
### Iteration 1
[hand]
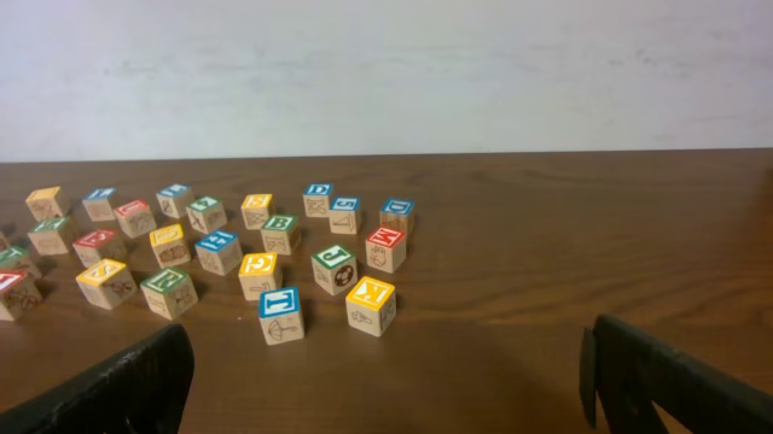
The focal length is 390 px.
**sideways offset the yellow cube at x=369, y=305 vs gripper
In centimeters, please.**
1.1 to the left


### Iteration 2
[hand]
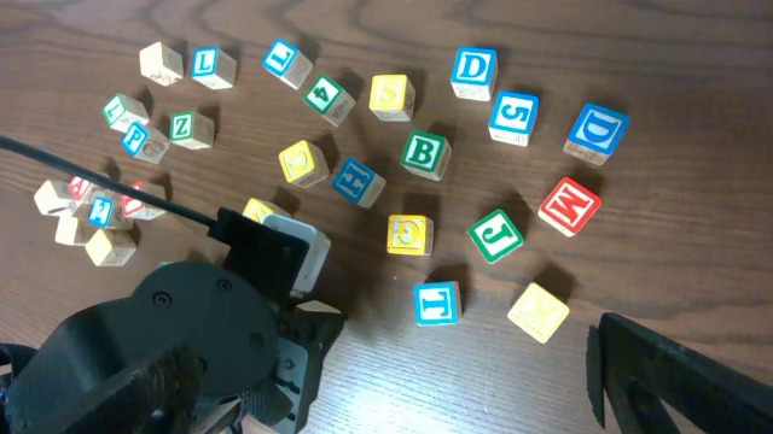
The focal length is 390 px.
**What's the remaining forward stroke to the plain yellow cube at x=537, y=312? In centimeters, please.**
14.5

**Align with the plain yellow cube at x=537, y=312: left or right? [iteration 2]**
right

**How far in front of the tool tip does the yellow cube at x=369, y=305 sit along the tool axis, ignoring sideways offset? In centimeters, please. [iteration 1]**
17.0

